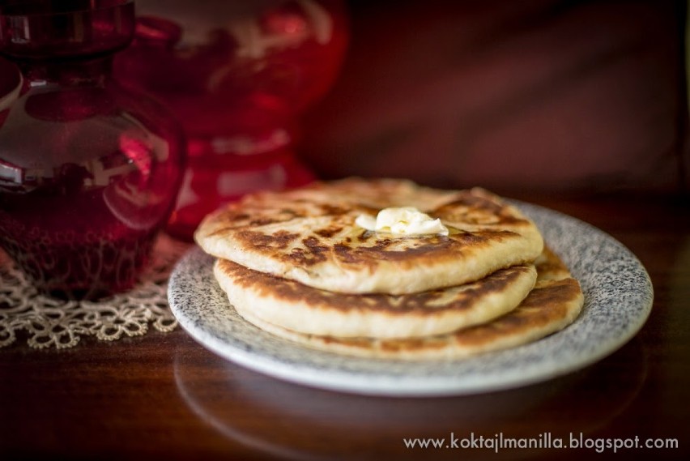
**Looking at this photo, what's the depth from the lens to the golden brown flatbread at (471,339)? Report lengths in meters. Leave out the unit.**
0.549

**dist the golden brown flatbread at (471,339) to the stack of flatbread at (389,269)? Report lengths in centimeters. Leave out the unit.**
5.7

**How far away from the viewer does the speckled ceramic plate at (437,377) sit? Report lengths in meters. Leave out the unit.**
0.512

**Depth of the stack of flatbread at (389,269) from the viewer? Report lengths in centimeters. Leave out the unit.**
57.1

